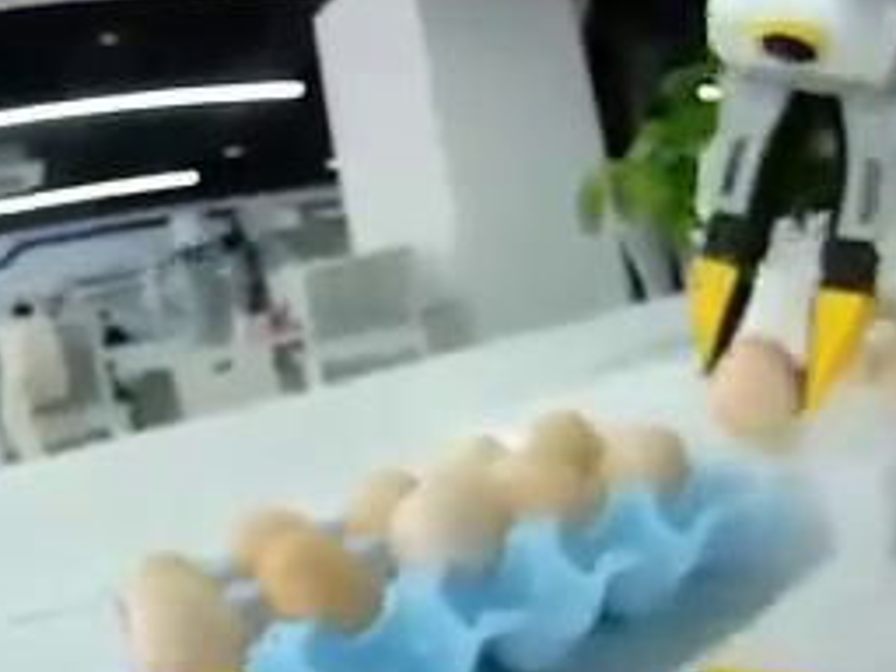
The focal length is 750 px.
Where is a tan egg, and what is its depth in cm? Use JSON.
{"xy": [313, 579], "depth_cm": 23.0}
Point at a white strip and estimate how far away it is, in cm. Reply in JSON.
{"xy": [183, 176], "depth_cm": 473.6}
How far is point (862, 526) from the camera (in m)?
0.255
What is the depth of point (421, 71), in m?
3.410
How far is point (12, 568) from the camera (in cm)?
42.2
